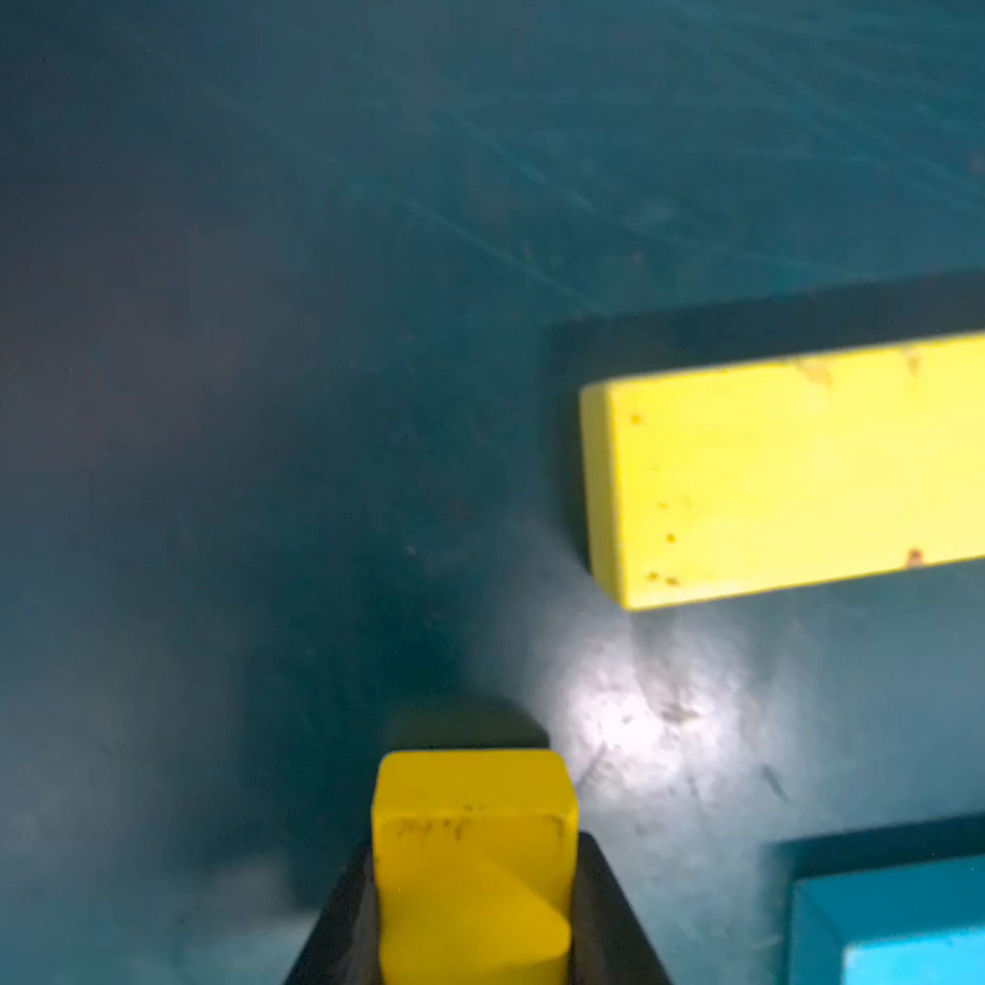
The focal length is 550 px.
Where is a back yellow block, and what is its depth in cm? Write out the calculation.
Location: (828, 466)
Endpoints: (909, 344), (937, 562)
Apparent size = √((937 − 909)² + (562 − 344)²) = 220 px
Physical size ≈ 2.9 cm
Distance = focal length × physical size / apparent size = 550 × 2.9 / 220 = 7.2 cm
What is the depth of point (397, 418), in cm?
8.2
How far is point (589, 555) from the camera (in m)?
0.087
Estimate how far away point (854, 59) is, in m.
0.076
